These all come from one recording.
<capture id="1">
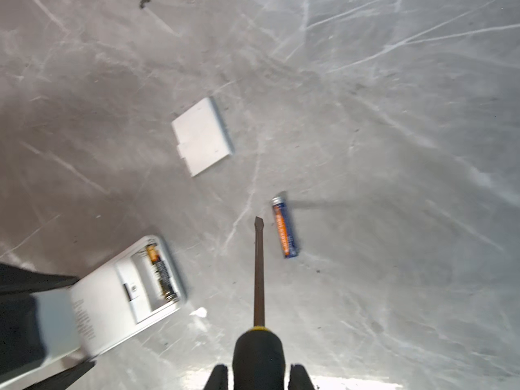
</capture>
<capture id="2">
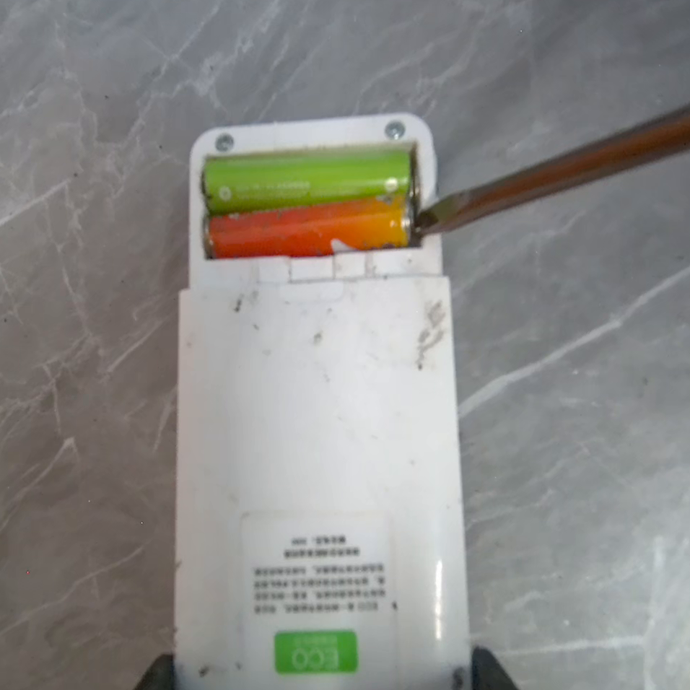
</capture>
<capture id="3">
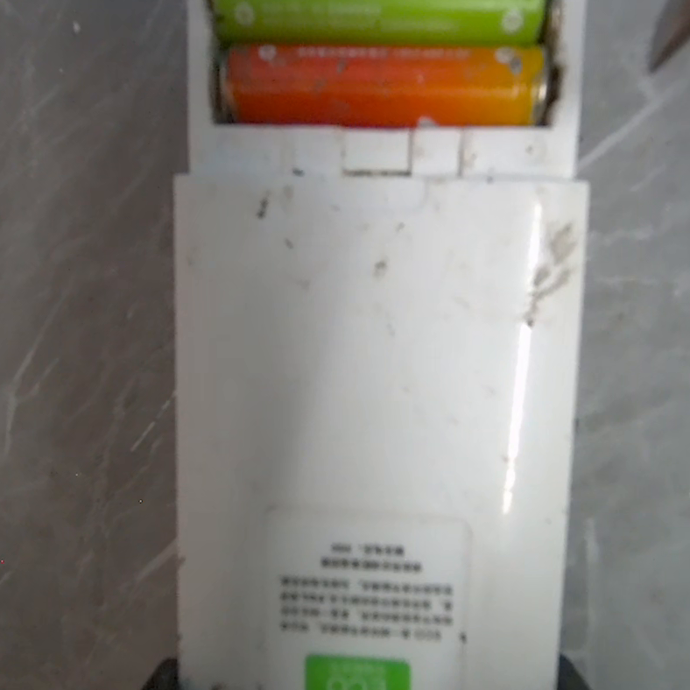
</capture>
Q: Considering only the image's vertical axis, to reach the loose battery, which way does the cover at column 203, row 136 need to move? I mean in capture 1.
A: Down.
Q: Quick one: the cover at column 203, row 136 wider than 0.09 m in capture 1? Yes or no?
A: No.
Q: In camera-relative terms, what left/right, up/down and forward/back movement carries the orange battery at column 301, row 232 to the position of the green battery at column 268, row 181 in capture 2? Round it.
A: 0.01 m left, 0.01 m up, 0.00 m forward.
